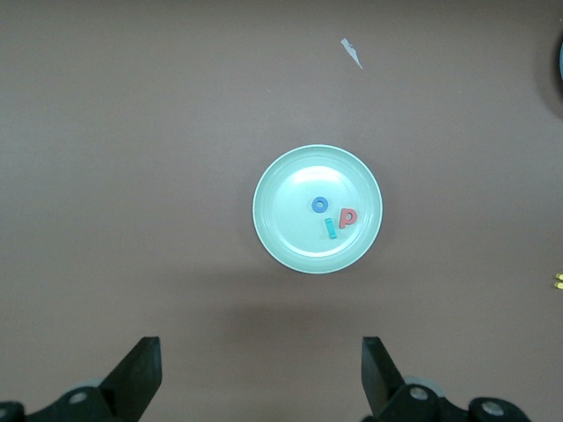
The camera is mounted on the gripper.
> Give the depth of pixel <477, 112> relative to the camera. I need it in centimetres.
Around 53.6 centimetres
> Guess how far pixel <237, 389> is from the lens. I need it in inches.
Around 22.2 inches
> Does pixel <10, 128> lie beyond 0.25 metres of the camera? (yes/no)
Yes
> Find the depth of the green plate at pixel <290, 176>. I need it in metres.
Around 0.535 metres
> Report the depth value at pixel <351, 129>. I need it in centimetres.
Around 53.9 centimetres
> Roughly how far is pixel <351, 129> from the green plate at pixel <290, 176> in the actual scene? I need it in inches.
Around 4.8 inches
